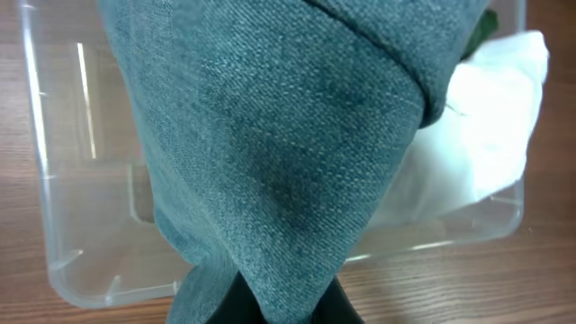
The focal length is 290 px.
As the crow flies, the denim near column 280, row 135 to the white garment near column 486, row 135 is twenty-six centimetres.
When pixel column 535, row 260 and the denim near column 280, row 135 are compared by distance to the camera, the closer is the denim near column 280, row 135.
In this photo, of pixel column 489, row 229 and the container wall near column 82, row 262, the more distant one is pixel column 489, row 229.
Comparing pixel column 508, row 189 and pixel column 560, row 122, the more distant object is pixel column 560, row 122.
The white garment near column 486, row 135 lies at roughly twenty-six centimetres from the camera.
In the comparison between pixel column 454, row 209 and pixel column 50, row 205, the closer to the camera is pixel column 50, row 205.
